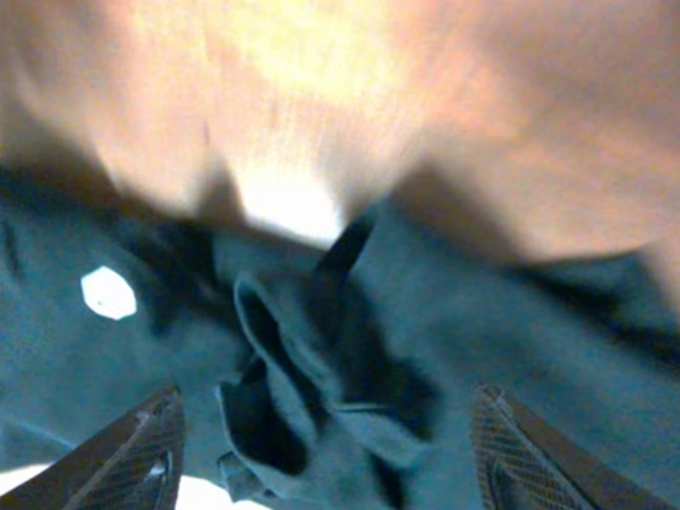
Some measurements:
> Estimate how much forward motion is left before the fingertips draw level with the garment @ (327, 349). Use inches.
3.4
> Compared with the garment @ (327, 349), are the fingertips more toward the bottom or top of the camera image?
Bottom
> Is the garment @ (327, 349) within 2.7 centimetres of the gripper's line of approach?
No
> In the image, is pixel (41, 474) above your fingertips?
No
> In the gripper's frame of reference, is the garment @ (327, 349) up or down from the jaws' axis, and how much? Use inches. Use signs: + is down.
1.8
